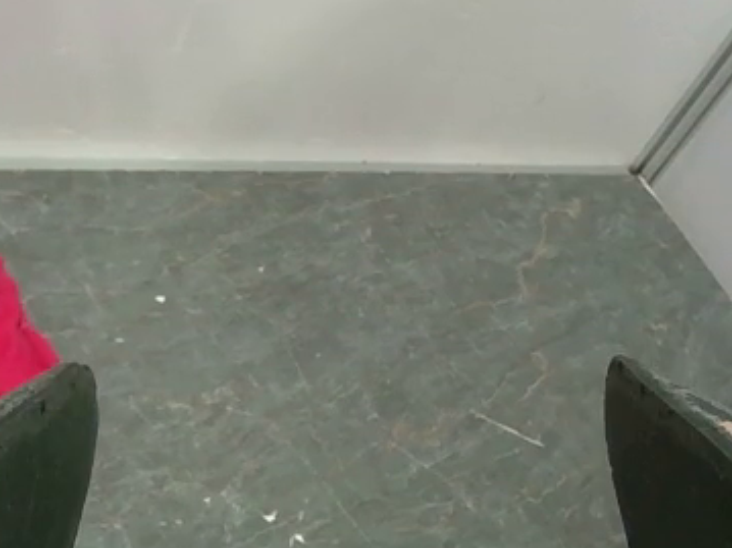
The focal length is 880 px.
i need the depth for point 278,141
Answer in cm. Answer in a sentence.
In this image, the depth of point 278,141 is roughly 86.6 centimeters.

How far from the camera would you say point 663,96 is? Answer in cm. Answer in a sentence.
From the viewpoint of this photo, point 663,96 is 103.0 centimeters away.

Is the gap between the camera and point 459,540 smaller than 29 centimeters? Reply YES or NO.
NO

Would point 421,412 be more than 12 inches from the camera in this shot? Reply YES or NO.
YES

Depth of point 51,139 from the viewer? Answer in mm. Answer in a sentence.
Looking through the camera, point 51,139 is about 766 millimeters away.

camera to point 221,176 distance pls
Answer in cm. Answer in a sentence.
In camera coordinates, point 221,176 has a depth of 82.7 centimeters.

